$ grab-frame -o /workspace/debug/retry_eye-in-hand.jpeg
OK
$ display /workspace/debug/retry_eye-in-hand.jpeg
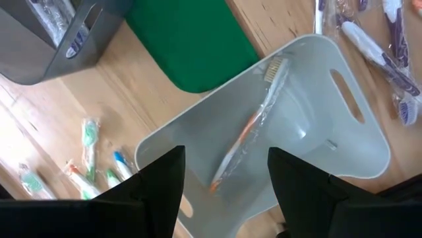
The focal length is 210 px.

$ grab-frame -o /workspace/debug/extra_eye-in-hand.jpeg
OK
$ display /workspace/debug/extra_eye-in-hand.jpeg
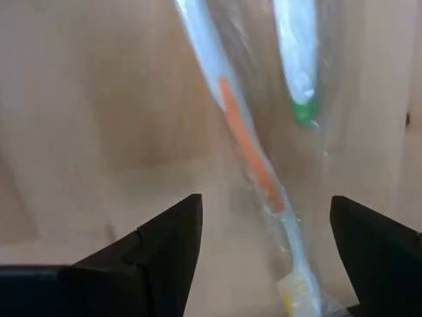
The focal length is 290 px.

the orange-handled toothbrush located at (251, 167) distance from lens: 0.123 m
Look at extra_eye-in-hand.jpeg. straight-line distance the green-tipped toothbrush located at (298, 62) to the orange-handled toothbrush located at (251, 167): 0.047 m
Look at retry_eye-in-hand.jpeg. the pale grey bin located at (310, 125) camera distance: 0.254 m
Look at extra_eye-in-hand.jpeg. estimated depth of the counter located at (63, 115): 0.108 m
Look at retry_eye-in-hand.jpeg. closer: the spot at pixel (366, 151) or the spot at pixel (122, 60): the spot at pixel (366, 151)
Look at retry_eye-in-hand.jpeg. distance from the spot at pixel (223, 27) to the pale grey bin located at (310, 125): 0.152 m
